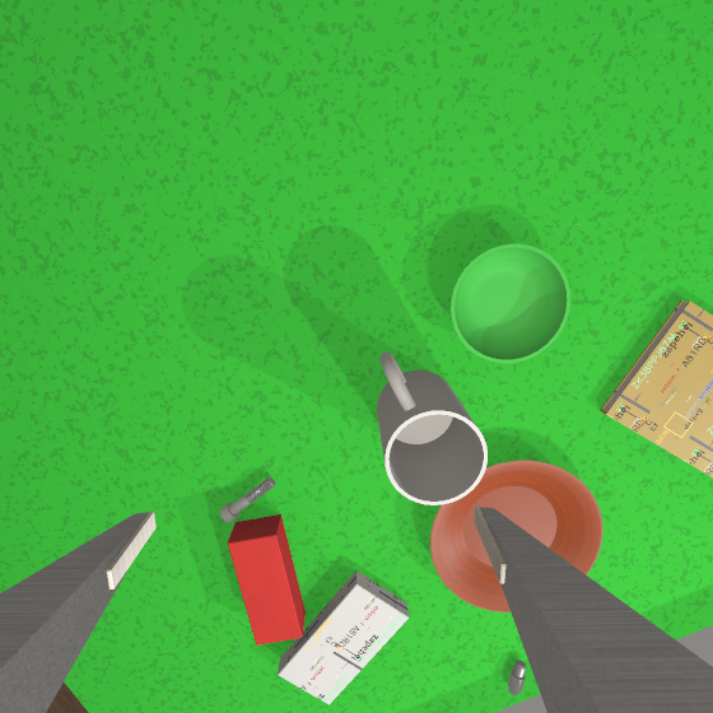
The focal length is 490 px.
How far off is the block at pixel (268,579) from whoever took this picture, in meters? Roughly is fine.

0.44

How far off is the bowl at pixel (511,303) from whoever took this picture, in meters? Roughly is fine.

0.42

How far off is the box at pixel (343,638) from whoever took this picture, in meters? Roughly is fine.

0.48

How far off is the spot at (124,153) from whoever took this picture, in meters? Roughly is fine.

0.39

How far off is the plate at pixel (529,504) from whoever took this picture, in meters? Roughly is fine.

0.46

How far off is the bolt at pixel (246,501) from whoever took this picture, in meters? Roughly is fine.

0.45

